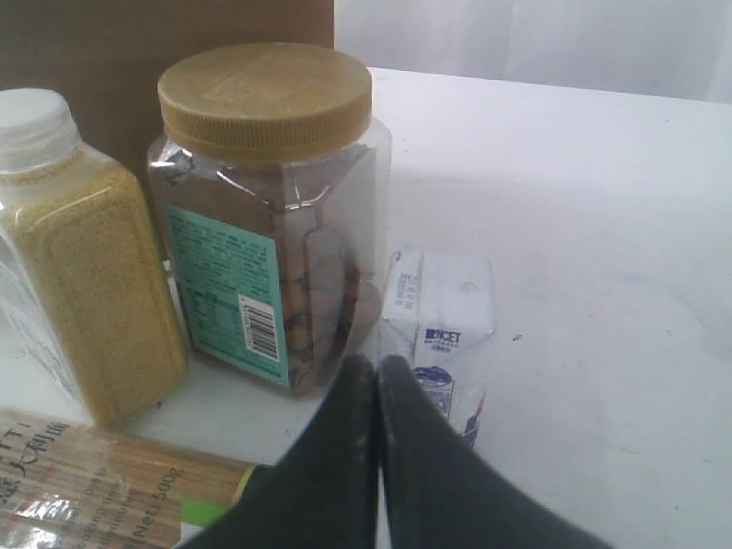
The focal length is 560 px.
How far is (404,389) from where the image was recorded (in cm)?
10.0

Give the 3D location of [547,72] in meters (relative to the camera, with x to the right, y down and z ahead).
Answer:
(0.239, -0.232, 0.741)

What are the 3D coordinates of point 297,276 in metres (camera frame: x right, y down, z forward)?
(-0.031, 0.012, 0.260)

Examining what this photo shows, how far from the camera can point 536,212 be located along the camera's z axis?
0.467 m

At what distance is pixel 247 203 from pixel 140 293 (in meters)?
0.071

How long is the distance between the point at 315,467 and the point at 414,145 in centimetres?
50.4

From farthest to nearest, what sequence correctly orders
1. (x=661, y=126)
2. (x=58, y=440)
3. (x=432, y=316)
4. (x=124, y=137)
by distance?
(x=661, y=126), (x=124, y=137), (x=58, y=440), (x=432, y=316)

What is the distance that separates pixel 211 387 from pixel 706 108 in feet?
2.036

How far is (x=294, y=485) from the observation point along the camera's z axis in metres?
0.073

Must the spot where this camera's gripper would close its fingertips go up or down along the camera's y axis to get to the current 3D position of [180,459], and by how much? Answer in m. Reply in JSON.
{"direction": "down", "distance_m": 0.061}

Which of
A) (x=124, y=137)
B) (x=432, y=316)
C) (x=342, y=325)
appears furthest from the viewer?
(x=124, y=137)

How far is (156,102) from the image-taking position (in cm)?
34.9

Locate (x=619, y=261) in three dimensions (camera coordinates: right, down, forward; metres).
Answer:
(0.187, 0.008, 0.416)

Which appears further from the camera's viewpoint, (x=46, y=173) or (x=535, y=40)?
(x=535, y=40)

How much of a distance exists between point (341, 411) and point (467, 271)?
0.527ft

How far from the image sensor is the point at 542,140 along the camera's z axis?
0.574 m

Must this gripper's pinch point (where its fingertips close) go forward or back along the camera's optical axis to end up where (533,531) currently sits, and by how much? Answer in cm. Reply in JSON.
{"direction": "back", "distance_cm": 6.0}

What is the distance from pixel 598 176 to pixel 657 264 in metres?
0.129

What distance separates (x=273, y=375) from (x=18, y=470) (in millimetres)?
119

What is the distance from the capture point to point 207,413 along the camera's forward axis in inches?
11.96

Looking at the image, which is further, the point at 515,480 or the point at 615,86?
the point at 615,86

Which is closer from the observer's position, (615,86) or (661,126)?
(661,126)

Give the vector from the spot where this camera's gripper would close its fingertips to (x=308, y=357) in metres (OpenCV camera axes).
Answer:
(-0.031, 0.023, 0.176)

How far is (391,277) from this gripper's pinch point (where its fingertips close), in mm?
124

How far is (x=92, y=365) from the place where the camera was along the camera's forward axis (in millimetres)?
263

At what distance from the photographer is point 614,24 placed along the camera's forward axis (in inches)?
27.03

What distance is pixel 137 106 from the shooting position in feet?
1.139
